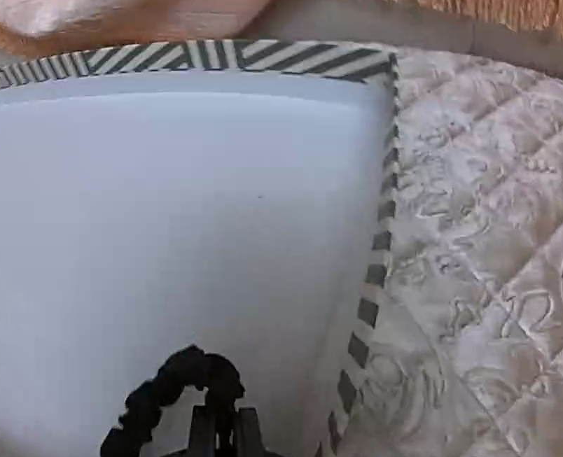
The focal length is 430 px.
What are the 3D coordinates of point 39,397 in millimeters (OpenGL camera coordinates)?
(-96, -65, -140)

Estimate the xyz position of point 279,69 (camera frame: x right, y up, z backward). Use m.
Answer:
(0.001, 0.083, -0.213)

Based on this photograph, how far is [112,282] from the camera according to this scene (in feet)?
0.56

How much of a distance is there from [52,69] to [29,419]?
0.758ft

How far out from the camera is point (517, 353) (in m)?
0.14

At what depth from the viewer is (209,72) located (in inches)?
8.92

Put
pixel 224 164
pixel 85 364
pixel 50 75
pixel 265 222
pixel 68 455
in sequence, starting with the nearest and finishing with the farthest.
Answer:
pixel 68 455
pixel 85 364
pixel 265 222
pixel 224 164
pixel 50 75

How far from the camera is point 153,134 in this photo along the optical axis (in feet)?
0.73

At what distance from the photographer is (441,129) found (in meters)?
0.21

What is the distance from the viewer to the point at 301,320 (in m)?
0.15

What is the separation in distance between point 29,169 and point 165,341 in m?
0.15

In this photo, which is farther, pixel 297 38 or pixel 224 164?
pixel 297 38

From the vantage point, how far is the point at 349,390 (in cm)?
12.9

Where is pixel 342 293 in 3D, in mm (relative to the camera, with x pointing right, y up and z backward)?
(23, -23, -156)

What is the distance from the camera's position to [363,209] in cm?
17.8

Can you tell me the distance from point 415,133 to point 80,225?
0.566 ft

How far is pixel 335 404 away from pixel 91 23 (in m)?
0.27

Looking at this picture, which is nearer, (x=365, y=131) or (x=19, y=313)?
(x=19, y=313)

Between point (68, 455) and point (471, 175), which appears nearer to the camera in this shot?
point (68, 455)

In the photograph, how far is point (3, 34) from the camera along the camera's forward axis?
0.30 m

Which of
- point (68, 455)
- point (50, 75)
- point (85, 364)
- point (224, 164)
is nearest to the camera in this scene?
point (68, 455)

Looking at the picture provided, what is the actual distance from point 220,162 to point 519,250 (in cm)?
14.2

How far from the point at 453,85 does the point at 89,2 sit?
22.8 cm
